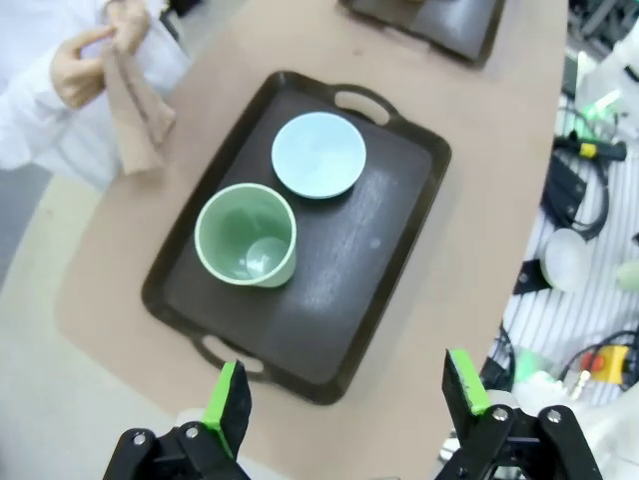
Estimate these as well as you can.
Please work out how wide the blue bowl at <318, 154> is.
Answer: 114 mm
Say the depth of the green cup at <247, 237>.
Answer: 424 mm
How long would a straight line from the green cup at <247, 237> to the blue bowl at <318, 154> be?
Answer: 132 mm
